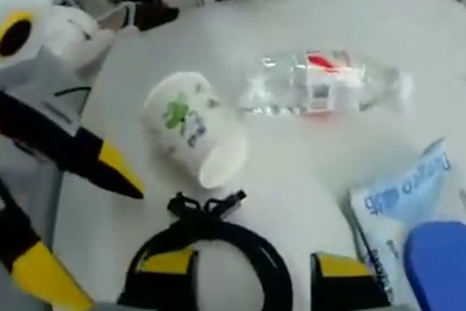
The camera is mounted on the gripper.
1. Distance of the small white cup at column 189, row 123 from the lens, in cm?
approx. 16.5 centimetres
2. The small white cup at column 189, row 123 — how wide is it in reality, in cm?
approx. 5.7 centimetres
